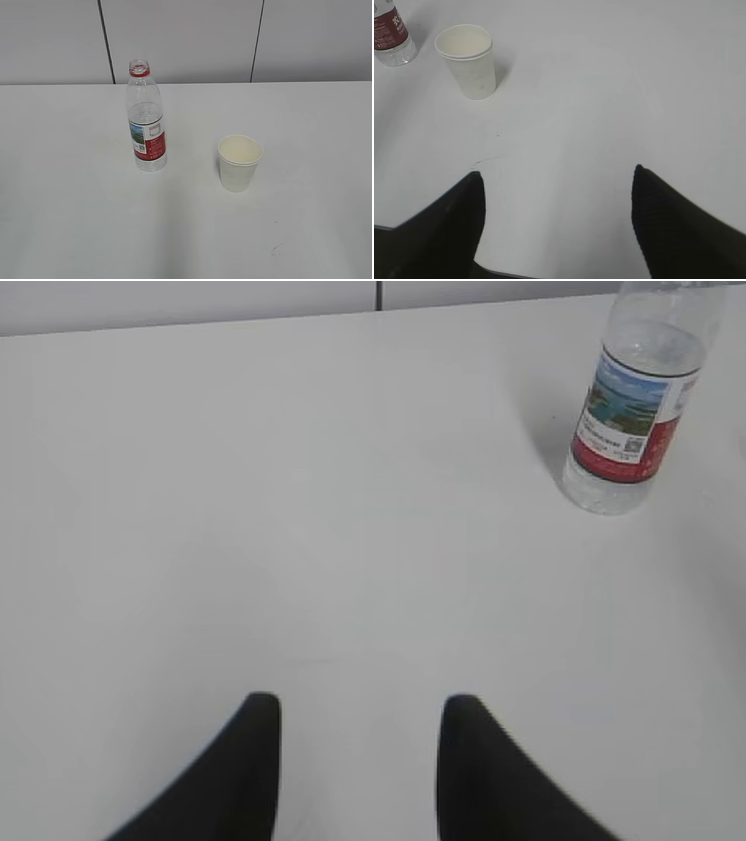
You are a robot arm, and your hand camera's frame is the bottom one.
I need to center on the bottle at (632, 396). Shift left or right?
right
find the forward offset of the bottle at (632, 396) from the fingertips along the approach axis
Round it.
about 0.32 m
